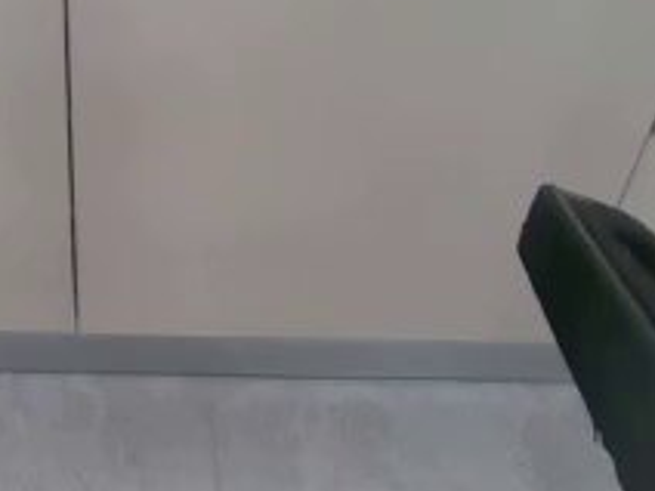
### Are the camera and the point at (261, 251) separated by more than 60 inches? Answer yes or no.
no

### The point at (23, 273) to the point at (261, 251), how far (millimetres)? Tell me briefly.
The point at (23, 273) and the point at (261, 251) sit about 196 millimetres from each other.

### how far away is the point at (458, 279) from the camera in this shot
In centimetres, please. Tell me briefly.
The point at (458, 279) lies at roughly 87.2 centimetres from the camera.

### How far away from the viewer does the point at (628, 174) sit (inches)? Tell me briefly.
In this image, the depth of the point at (628, 174) is roughly 32.0 inches.

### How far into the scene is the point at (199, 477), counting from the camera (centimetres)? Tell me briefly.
Along the camera's viewing axis, the point at (199, 477) is 89.8 centimetres out.

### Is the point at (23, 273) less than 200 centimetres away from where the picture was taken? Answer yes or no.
yes

